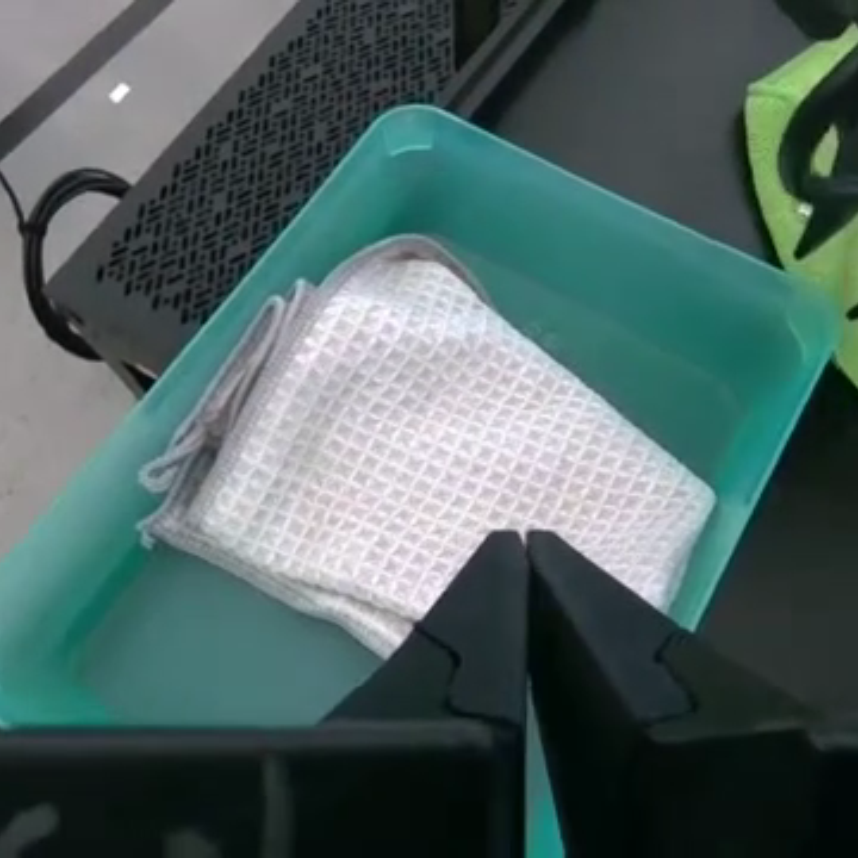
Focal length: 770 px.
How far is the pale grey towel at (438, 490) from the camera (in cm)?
29.1
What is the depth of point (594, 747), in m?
0.07
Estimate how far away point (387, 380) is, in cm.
28.0
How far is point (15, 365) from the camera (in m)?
1.27
